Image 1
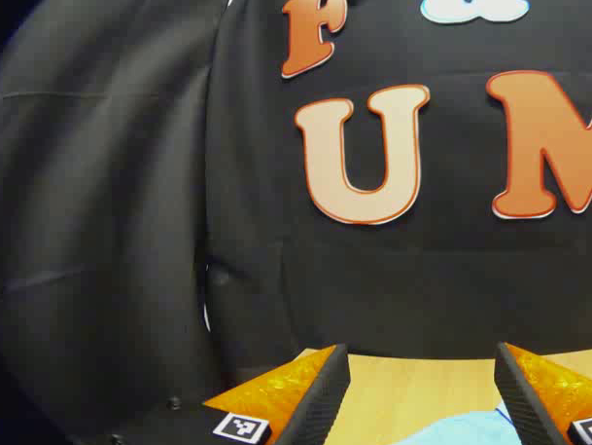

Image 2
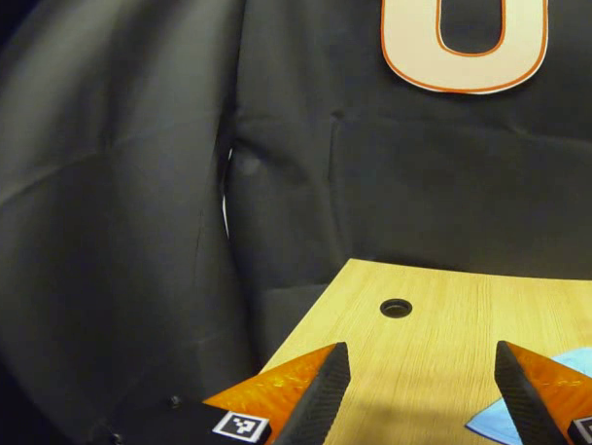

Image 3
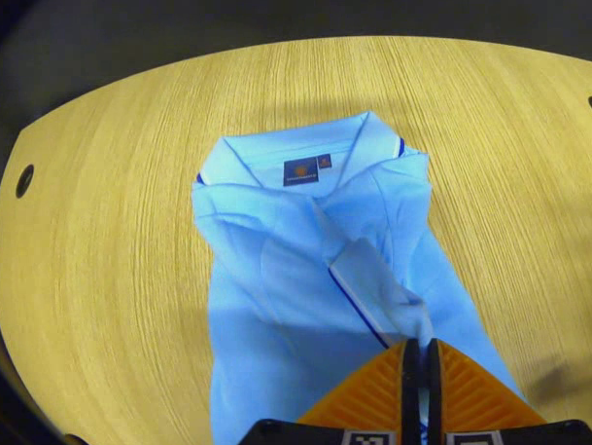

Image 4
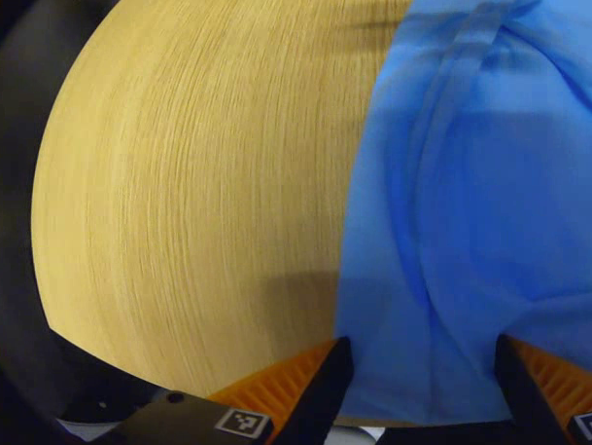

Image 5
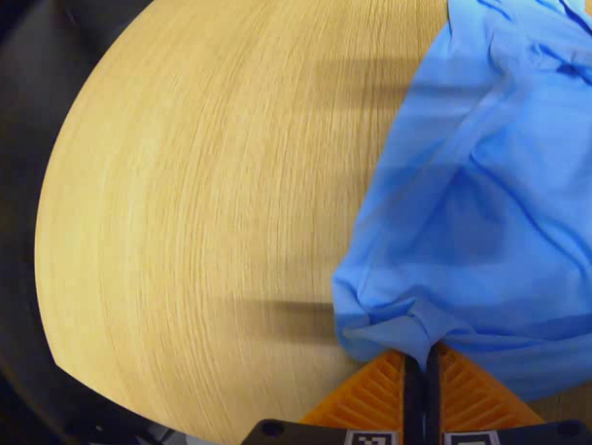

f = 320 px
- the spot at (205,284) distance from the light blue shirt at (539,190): 238 millimetres.
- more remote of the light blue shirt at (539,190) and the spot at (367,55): The spot at (367,55).
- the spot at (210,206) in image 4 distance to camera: 177 millimetres.
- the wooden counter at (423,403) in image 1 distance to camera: 457 millimetres.
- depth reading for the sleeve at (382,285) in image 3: 167 millimetres.
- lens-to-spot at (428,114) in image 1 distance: 531 millimetres.
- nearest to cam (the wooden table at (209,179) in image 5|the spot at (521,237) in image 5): The spot at (521,237) in image 5.
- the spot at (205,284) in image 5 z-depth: 216 millimetres.
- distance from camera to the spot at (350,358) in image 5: 173 millimetres.
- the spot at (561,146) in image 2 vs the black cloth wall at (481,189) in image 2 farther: The black cloth wall at (481,189) in image 2.
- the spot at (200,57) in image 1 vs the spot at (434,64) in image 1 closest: The spot at (434,64) in image 1.
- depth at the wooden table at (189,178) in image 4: 186 millimetres.
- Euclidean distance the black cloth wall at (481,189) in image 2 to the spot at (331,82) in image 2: 342 millimetres.
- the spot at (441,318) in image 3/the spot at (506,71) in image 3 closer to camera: The spot at (441,318) in image 3.
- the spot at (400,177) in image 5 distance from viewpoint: 182 millimetres.
